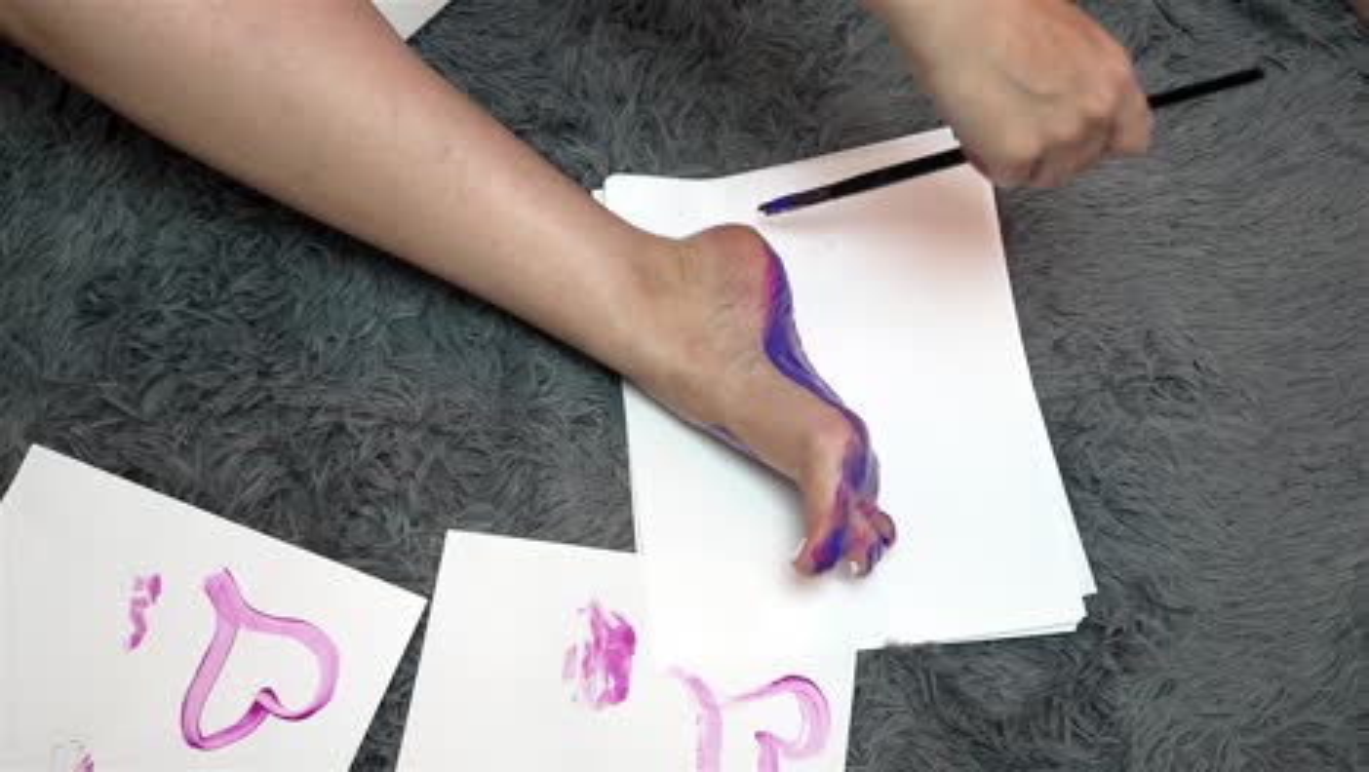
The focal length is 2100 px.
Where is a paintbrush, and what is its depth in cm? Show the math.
Pixel: (960, 156)
Endpoints: (762, 209), (1259, 74)
Span in the image = √((1259 - 762)² + (209 - 74)²) = 515 px
Physical span ≈ 28.9 cm
Distance from the camera = focal length · physical span / span in the image = 2100 · 28.9 / 515 = 117.8 cm
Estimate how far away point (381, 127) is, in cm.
110.3
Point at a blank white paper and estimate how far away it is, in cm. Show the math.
Pixel: (914, 402)
Endpoints: (855, 150), (873, 641)
Span in the image = √((873 - 855)² + (641 - 150)²) = 491 px
Physical span ≈ 27.3 cm
Distance from the camera = focal length · physical span / span in the image = 2100 · 27.3 / 491 = 116.8 cm
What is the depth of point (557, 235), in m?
1.135
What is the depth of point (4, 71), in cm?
124.7
